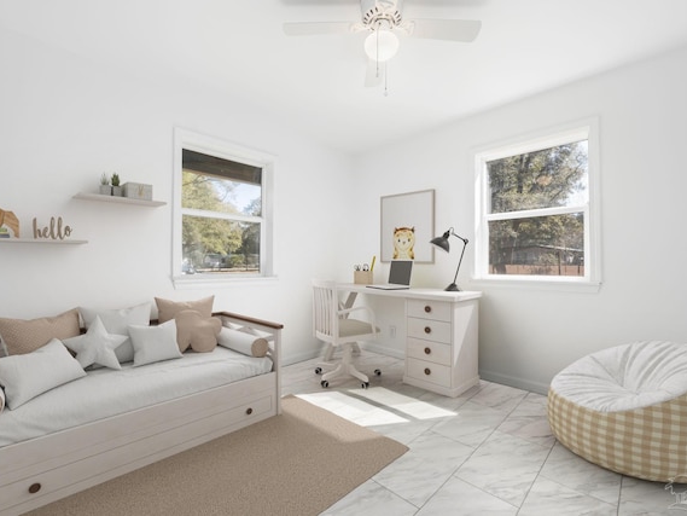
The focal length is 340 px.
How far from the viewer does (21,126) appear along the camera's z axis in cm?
219

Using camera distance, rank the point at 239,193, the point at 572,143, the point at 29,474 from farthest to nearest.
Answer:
the point at 239,193
the point at 572,143
the point at 29,474

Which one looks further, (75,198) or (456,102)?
(456,102)

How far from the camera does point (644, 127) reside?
7.81 ft

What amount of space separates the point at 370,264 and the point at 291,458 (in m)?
2.58

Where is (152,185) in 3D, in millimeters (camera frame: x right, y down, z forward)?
(-1501, -571, 2722)

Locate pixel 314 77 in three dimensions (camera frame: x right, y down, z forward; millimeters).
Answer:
(-221, -1388, 2652)

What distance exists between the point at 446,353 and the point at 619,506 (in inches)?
54.0

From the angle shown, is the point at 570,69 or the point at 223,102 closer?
the point at 570,69

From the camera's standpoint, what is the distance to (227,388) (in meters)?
2.17

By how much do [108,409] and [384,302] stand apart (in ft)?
9.37

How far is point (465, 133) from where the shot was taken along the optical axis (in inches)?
131

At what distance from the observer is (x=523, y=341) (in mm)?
2954

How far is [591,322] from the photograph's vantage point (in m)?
2.61

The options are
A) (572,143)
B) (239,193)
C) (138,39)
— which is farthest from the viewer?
(239,193)

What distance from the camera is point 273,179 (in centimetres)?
355

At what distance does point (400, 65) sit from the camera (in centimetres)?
246

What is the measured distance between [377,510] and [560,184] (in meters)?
2.76

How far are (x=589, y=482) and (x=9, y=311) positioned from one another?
11.2 feet

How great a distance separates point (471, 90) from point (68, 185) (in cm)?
307

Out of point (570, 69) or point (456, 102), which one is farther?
point (456, 102)

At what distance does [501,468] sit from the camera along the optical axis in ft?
6.00

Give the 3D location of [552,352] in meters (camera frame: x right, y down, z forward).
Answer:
(1.71, 0.77, 2.80)
